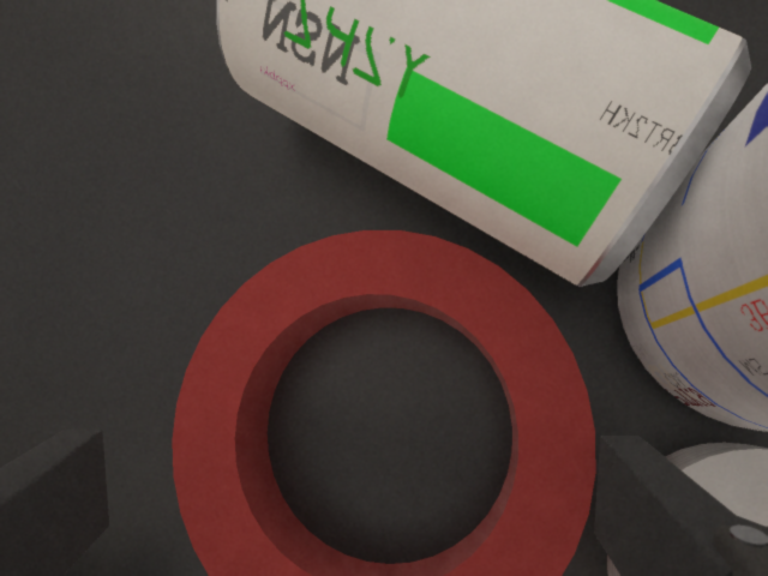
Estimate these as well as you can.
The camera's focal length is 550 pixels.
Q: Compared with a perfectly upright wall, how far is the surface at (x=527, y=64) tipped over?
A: ~79°
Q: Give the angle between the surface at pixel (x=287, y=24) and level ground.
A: ~41°
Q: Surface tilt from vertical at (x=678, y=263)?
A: ~0°
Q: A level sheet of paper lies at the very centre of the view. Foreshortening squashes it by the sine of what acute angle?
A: ~75°
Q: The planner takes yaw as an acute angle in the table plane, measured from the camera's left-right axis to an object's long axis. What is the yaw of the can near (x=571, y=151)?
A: ~34°
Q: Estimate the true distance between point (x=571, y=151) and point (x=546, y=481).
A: ~8 centimeters
